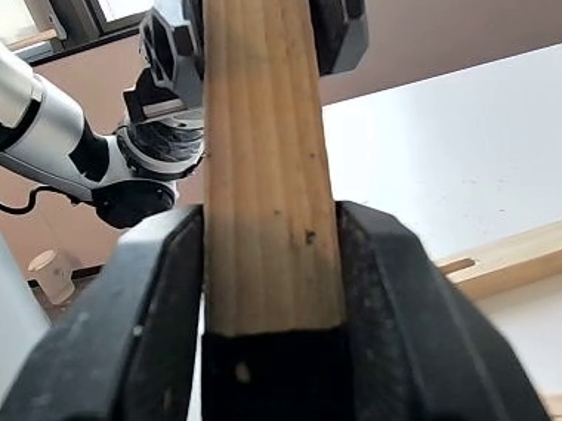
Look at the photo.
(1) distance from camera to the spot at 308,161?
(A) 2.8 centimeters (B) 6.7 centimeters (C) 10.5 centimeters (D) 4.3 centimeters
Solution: (C)
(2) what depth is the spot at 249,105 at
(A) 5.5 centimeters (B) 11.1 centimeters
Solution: (B)
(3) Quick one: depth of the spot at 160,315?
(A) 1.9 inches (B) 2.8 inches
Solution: (B)
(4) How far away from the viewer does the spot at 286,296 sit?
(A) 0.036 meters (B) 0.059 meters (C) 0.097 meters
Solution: (C)
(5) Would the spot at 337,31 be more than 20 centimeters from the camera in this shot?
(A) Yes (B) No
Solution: (B)
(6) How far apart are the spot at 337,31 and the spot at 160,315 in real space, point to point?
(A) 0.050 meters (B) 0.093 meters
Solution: (B)
